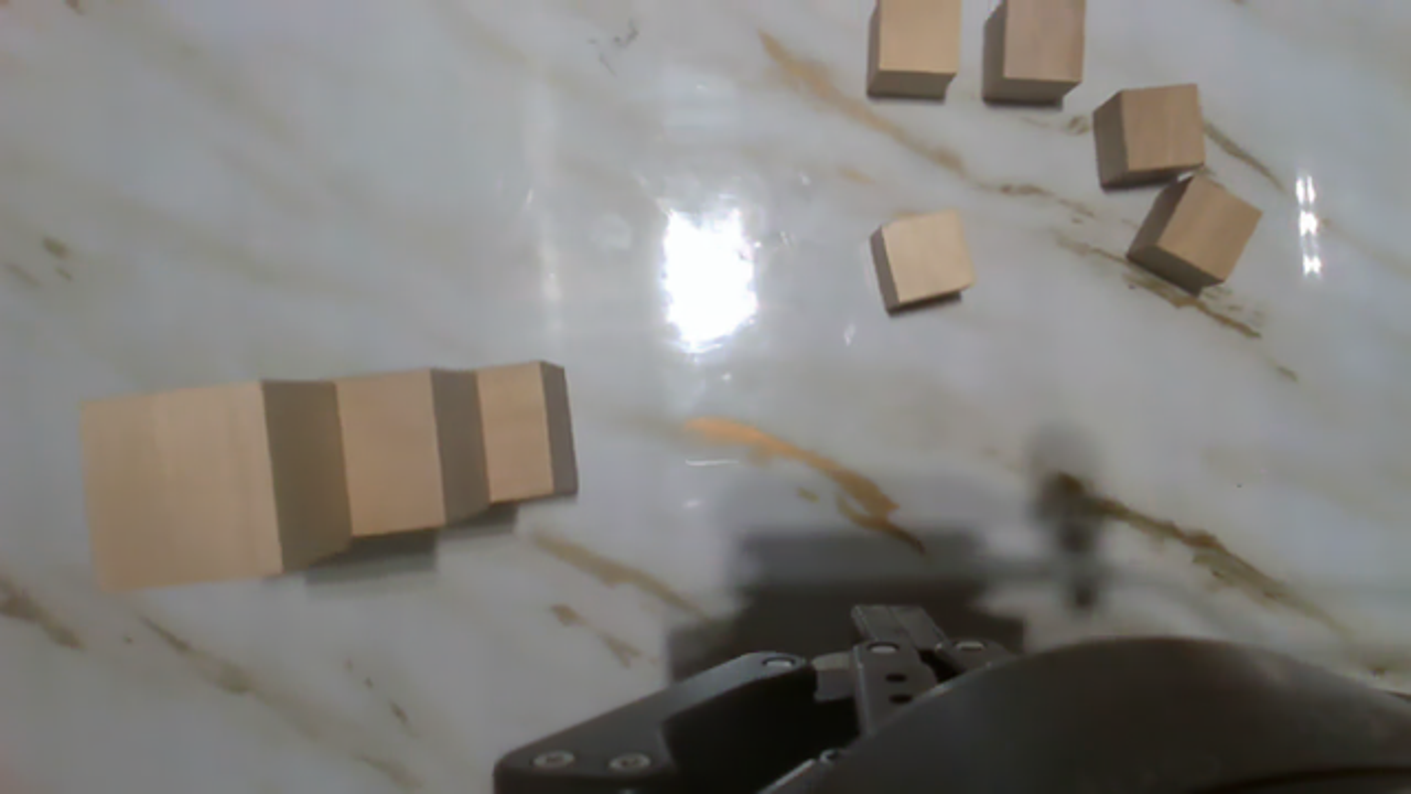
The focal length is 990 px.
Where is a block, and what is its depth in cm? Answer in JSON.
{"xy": [212, 462], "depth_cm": 25.5}
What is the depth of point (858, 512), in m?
0.400
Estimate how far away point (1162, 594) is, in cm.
39.9
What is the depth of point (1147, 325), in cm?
40.0
